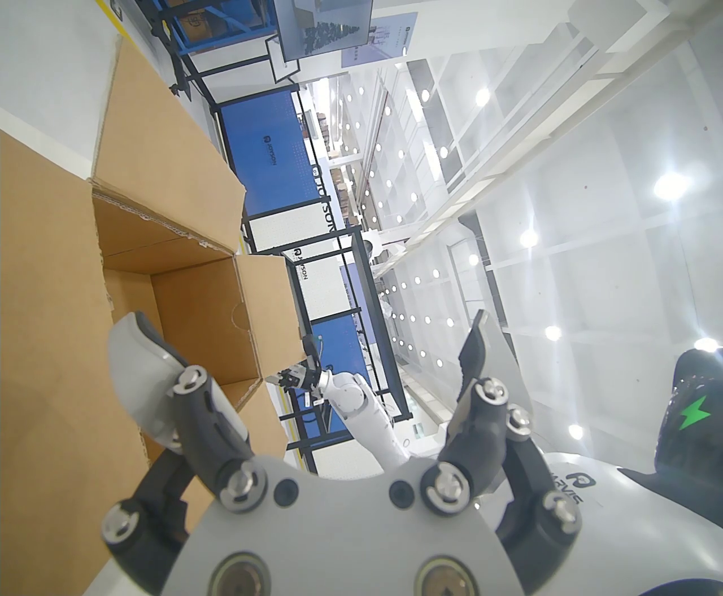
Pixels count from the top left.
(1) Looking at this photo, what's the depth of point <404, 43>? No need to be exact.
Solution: Around 2.9 metres.
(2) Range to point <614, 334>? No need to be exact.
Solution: Roughly 3.5 metres from the viewpoint.
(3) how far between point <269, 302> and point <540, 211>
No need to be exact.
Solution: About 5.0 metres.
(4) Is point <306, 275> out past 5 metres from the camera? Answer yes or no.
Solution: no
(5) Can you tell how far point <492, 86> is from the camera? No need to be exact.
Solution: 4.0 metres or so.
